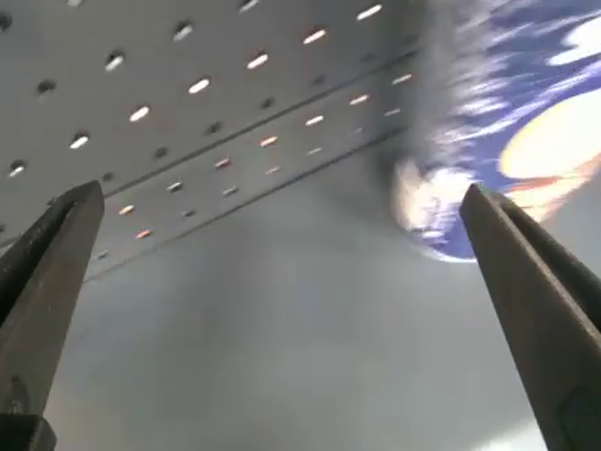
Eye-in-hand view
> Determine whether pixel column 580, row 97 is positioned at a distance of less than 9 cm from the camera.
nope
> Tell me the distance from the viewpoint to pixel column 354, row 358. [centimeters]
approximately 21 cm
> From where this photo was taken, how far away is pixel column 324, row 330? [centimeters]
approximately 22 cm
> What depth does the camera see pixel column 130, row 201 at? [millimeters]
approximately 200 mm
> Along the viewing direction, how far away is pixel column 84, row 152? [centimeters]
approximately 17 cm
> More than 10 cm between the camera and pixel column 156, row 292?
yep
